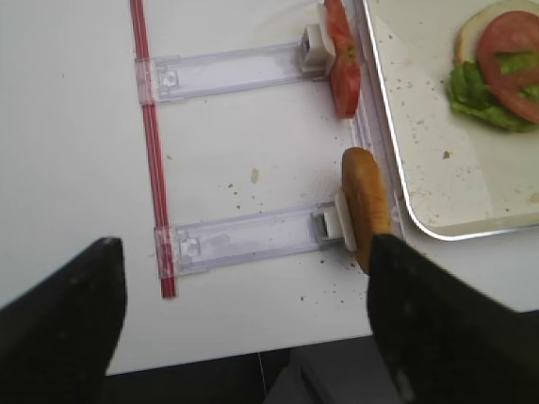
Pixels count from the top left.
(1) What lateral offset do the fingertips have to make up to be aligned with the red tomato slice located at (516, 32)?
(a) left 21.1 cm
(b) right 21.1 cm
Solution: (b) right 21.1 cm
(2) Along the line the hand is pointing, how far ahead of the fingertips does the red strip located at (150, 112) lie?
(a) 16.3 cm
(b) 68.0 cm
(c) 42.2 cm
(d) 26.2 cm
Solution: (d) 26.2 cm
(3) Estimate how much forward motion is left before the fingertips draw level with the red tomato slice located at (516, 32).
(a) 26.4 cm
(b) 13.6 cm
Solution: (a) 26.4 cm
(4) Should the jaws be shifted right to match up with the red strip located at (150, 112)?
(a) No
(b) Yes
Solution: (a) No
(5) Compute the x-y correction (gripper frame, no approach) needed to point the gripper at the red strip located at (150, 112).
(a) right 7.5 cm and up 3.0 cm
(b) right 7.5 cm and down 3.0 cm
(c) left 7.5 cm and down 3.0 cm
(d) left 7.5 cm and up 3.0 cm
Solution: (c) left 7.5 cm and down 3.0 cm
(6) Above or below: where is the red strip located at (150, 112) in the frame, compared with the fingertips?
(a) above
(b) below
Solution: (a) above
